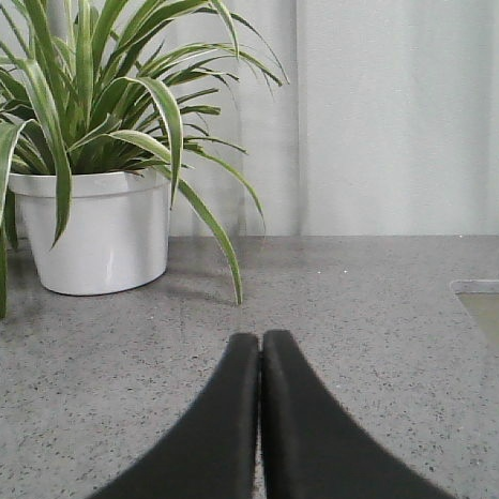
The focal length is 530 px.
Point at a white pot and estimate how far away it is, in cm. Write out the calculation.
Position in the image: (91, 229)
Edge pixels: (27, 234), (168, 231)
Size in pixels = √((168 − 27)² + (234 − 231)²) = 141 px
True size ≈ 14.7 cm
Distance from the camera = focal length × true size / size in pixels = 530 × 14.7 / 141 = 55.3 cm
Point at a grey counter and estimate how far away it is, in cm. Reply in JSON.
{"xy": [358, 321], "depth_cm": 48.3}
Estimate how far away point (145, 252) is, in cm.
57.7
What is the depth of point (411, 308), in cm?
50.6
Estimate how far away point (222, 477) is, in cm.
6.5
